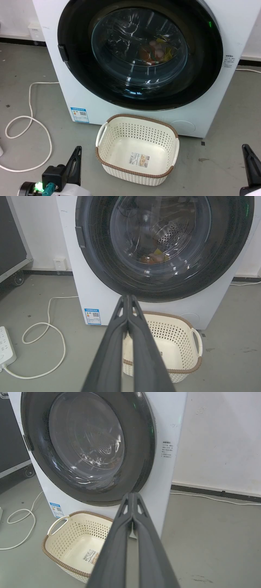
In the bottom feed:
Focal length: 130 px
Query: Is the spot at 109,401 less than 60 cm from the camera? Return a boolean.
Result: true
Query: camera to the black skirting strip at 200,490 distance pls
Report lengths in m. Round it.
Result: 0.99 m
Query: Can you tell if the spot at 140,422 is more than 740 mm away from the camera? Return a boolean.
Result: false
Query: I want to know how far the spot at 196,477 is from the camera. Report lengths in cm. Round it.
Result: 95 cm
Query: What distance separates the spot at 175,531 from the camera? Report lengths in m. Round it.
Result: 0.73 m
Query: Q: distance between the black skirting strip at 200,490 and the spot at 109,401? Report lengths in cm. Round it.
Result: 89 cm
